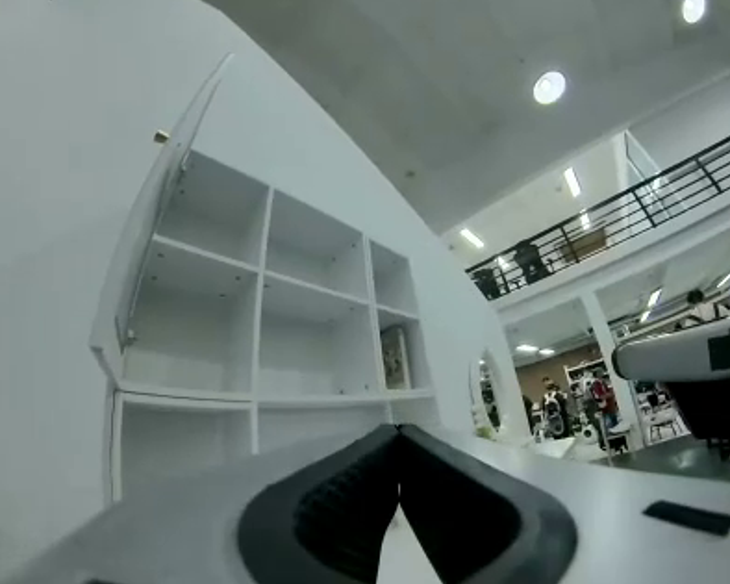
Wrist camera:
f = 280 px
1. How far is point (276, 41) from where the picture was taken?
Around 3.51 m
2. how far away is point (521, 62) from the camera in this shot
Around 3.50 m
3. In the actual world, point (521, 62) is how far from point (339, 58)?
Around 3.08 m
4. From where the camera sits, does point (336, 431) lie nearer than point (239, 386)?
Nope
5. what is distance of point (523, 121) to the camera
Around 4.38 m
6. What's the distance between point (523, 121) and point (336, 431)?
Around 6.00 m
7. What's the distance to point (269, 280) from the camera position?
Around 0.75 m
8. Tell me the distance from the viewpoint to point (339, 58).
Around 3.84 m
